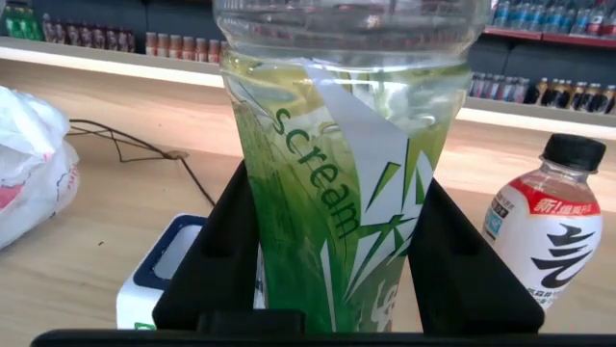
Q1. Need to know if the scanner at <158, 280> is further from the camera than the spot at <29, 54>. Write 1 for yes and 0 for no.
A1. 0

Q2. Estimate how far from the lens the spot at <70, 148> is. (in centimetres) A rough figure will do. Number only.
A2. 40

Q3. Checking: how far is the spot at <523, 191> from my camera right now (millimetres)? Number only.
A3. 220

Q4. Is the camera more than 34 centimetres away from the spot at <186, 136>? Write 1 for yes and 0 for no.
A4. 1

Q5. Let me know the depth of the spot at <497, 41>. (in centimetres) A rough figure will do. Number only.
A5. 166

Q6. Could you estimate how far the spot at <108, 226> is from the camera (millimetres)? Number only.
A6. 395

